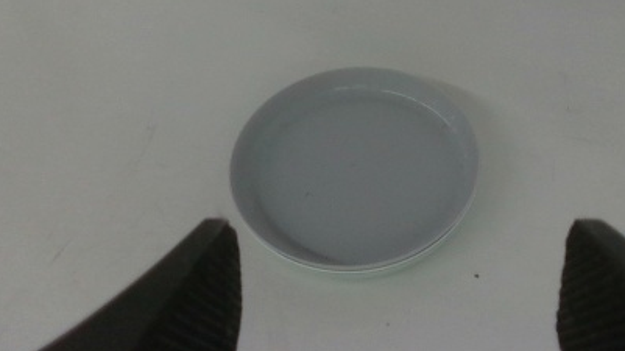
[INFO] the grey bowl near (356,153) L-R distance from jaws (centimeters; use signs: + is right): -1.3
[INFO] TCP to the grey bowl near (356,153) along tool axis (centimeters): 39.4
